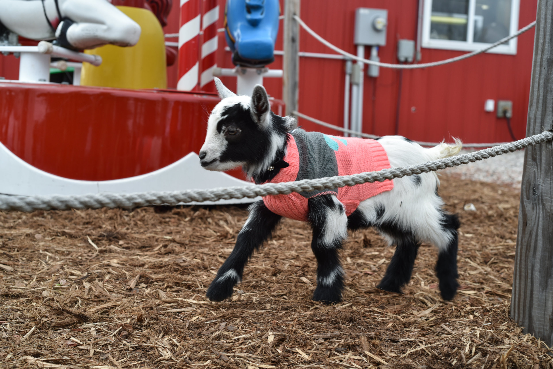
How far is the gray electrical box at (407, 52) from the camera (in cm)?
832.0
